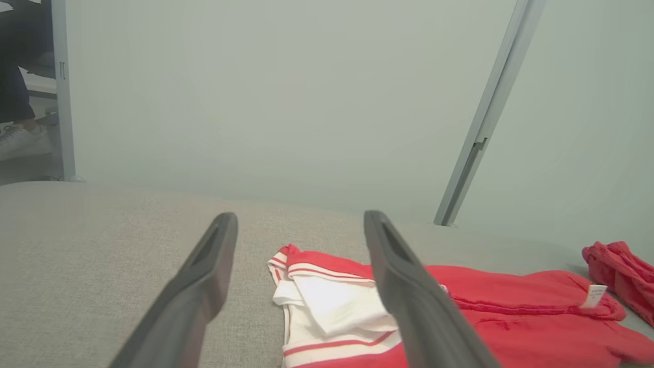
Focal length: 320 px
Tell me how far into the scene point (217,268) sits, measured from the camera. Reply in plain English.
In camera coordinates, point (217,268) has a depth of 7.5 cm.
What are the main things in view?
Gripper fingers, red and white cloth, a grey surface, pale panels, and part of a person.
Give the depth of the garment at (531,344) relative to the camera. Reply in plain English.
The depth of the garment at (531,344) is 29.7 cm.
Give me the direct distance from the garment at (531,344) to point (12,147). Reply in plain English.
Point (12,147) lies at a distance from the garment at (531,344) of about 199.2 cm.
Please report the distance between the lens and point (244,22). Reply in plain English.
The distance between the lens and point (244,22) is 65.0 cm.
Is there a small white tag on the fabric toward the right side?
Yes, there is.
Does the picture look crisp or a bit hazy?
A bit hazy, with low contrast.
